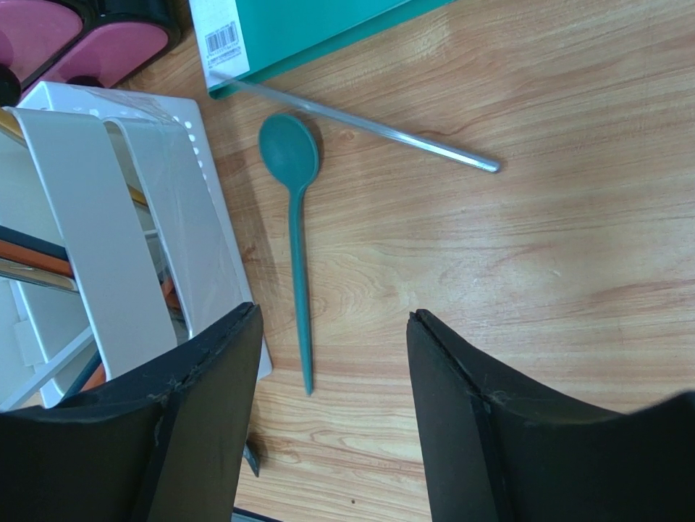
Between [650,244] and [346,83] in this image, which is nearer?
[650,244]

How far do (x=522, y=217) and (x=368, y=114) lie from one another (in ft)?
0.322

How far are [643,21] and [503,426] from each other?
190 mm

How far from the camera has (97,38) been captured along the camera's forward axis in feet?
0.929

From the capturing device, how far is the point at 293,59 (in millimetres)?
271

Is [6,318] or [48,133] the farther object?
[6,318]

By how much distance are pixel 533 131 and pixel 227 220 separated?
0.199 meters

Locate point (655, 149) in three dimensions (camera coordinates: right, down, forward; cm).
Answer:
(12.3, -4.4, 18.7)

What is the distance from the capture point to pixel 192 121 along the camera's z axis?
313 millimetres

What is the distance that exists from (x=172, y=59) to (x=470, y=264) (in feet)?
0.839

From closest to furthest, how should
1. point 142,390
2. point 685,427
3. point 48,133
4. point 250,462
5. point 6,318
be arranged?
point 685,427, point 142,390, point 48,133, point 6,318, point 250,462

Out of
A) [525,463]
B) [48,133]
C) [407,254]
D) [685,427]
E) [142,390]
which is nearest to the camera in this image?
[685,427]

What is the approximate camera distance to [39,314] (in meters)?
0.211

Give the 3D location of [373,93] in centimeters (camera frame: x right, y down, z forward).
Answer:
(1.4, -9.0, 25.0)

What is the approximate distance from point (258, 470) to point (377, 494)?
0.096 m

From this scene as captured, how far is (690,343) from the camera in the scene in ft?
0.631

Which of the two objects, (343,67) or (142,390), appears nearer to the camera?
(142,390)

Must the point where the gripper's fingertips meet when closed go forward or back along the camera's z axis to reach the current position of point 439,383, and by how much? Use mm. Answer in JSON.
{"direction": "back", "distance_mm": 47}

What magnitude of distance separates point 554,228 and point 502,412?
166 mm

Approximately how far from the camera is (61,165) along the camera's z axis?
192mm

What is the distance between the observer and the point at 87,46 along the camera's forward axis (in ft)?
0.958

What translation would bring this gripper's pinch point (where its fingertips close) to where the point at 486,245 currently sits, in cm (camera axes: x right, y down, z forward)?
(7.3, -2.4, 8.2)

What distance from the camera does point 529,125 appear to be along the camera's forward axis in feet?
0.692

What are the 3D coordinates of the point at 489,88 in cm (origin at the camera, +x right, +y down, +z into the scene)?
(6.6, -8.0, 21.7)

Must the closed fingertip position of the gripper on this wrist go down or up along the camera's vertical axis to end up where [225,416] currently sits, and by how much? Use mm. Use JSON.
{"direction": "down", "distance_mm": 19}

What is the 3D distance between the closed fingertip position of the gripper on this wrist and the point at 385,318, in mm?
125

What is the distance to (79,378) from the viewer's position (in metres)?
0.205
